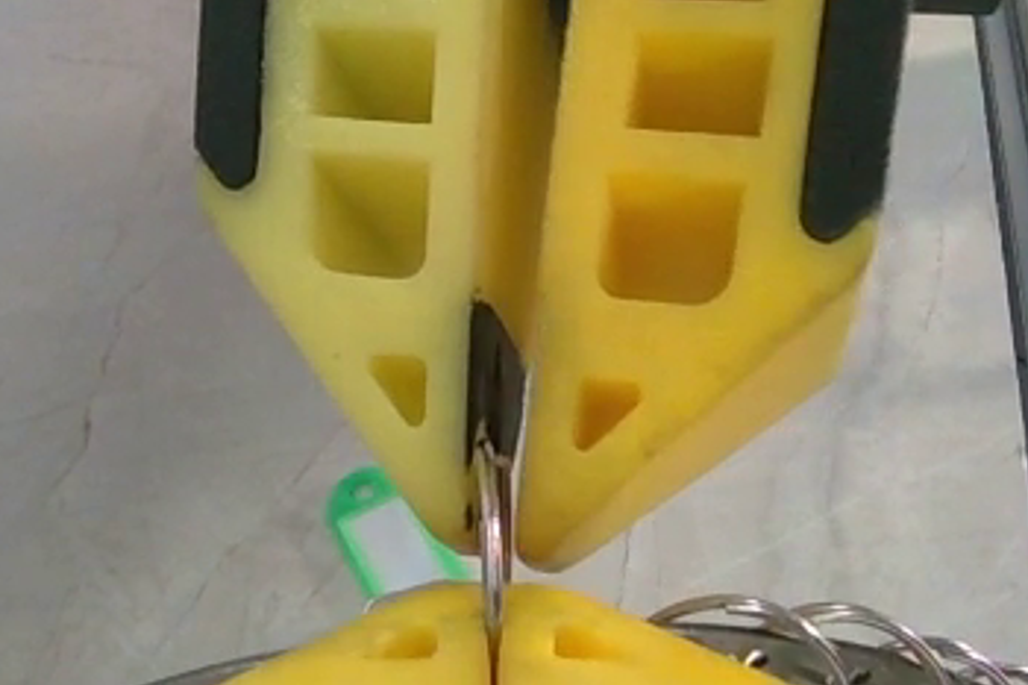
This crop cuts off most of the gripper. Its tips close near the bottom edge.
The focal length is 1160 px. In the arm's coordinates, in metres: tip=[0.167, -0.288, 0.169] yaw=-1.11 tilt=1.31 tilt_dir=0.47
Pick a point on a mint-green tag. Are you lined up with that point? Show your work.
Mint-green tag: at (371, 533)
Spot straight below the gripper: below the image
Error right in the image ≈ -0.036 m
Error up in the image ≈ 0.112 m
Image right, in the arm's axes = (cos(yaw), sin(yaw)) = (cos(-1.11), sin(-1.11)) = (0.445, -0.896)
Image up, in the arm's axes = (-sin(yaw), cos(yaw)) = (0.896, 0.445)
Move = error right × image right + error up × image up = -0.036 × (0.445, -0.896) + 0.112 × (0.896, 0.445) = (0.084, 0.082) m
Target = tip + move = (0.167, -0.288) + (0.084, 0.082) = (0.251, -0.206) m
Distance to move = √(0.084² + 0.082²) = 0.117 m
Lined up (within 0.02 m)? 0.117 ≥ 0.02, so no
